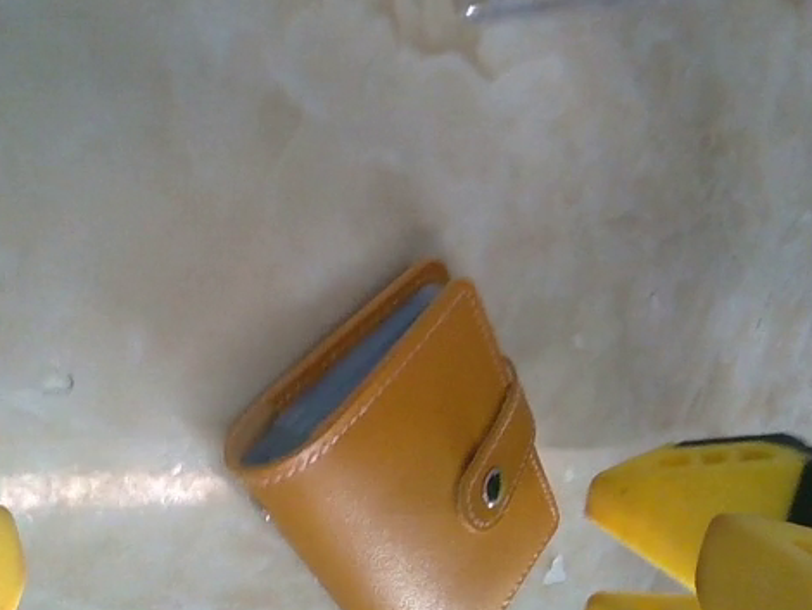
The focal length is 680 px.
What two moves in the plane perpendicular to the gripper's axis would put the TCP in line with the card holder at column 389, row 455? Right 0.7 cm / down 3.0 cm.
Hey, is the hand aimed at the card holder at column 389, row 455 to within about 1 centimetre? No.
